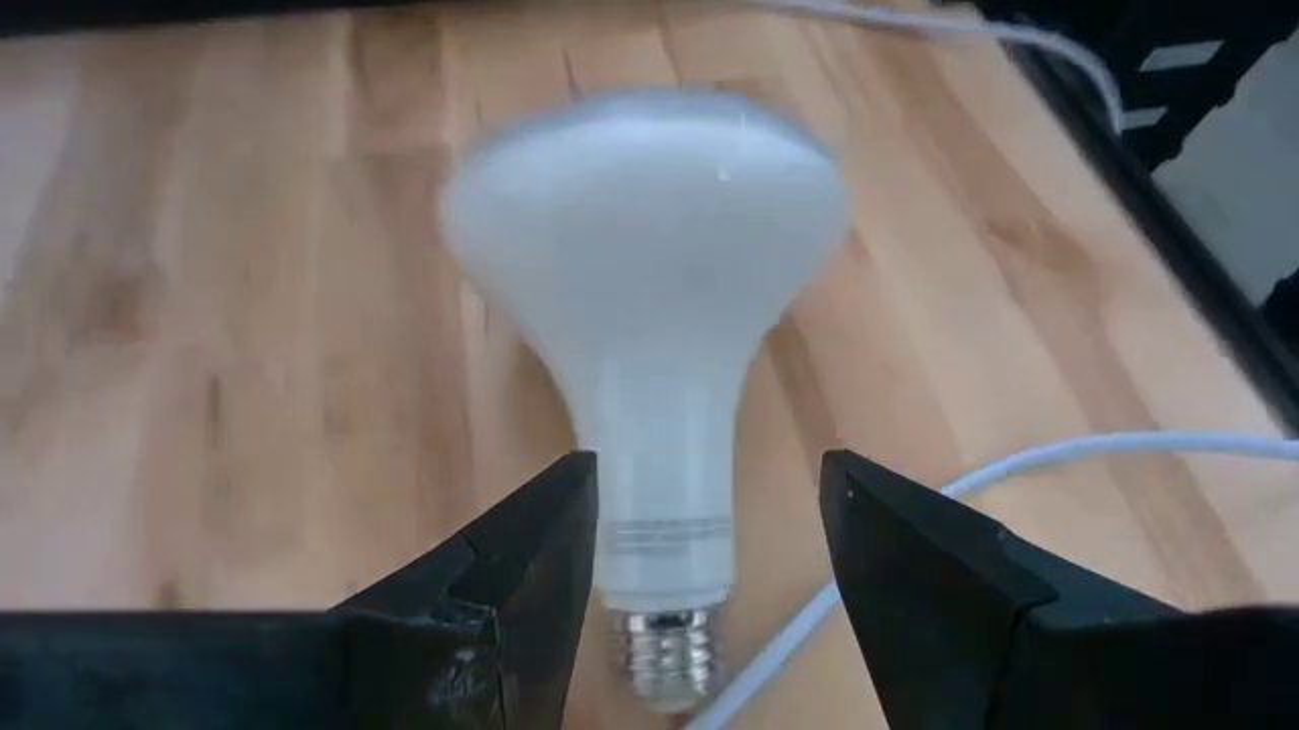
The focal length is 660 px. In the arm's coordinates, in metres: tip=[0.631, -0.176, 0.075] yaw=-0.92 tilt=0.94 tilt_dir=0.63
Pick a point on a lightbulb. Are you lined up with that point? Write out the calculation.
Lightbulb: at (642, 213)
Going straight down, the gripper lands at: (699, 549)
Gap right in the picture: about -0.013 m
Gap up in the picture: about 0.057 m
Picture right, in the arm's axes = (cos(yaw), sin(yaw)) = (cos(-0.92), sin(-0.92)) = (0.606, -0.796)
Picture up, in the arm's axes = (-sin(yaw), cos(yaw)) = (0.796, 0.606)
Move = gap right * picture right + gap up * picture up = -0.013 * (0.606, -0.796) + 0.057 * (0.796, 0.606) = (0.037, 0.045) m
New position = tip + move = (0.631, -0.176) + (0.037, 0.045) = (0.668, -0.131) m
Length of the move = sqrt(0.037^2 + 0.045^2) = 0.058 m
Lined up (within 0.02 m)? 0.058 >= 0.02, so no
